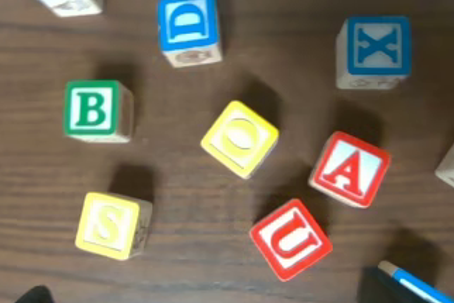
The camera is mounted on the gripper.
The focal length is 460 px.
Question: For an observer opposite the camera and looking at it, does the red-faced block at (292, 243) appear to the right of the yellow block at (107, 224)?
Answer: No.

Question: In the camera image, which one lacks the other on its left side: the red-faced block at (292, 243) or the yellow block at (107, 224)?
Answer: The yellow block.

